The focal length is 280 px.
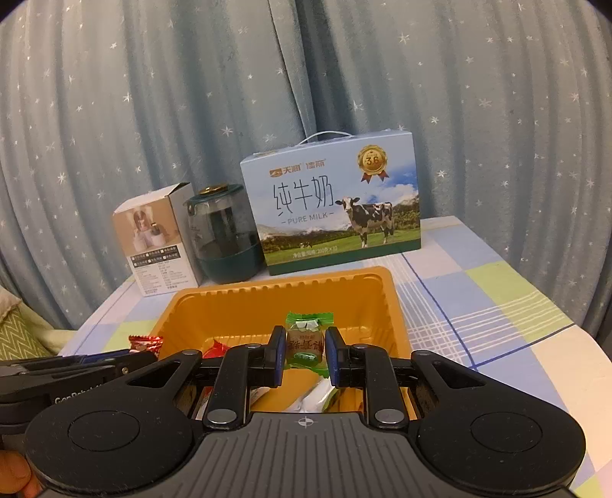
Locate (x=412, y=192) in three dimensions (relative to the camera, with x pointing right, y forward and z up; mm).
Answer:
(174, 435, 118)

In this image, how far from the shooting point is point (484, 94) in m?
0.494

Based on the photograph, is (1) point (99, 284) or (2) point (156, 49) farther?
(1) point (99, 284)

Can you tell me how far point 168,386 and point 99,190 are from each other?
0.842 metres

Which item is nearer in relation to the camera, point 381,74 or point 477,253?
point 477,253

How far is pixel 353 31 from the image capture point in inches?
17.69

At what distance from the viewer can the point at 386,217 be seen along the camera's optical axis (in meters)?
0.455

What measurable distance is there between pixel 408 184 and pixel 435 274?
0.150m

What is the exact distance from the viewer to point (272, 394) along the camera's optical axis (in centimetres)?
27.2

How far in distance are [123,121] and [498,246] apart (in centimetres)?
106.7

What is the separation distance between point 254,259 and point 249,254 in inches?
0.59

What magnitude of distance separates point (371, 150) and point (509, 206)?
484mm

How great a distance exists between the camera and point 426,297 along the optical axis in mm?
363

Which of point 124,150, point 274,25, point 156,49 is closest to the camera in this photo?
point 274,25

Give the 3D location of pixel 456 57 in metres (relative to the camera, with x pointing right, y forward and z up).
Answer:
(0.353, 0.468, 0.485)

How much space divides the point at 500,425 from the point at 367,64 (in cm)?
65.4

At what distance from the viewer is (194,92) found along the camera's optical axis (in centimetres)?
56.5

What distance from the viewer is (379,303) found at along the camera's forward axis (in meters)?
0.295

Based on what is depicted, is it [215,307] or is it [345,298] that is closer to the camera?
[345,298]

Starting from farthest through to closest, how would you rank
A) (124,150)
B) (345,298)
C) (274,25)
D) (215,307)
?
(124,150), (274,25), (215,307), (345,298)

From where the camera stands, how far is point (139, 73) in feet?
1.660

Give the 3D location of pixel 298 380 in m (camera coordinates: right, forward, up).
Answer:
(-0.009, 0.285, -0.122)

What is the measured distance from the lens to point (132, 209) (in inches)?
17.35
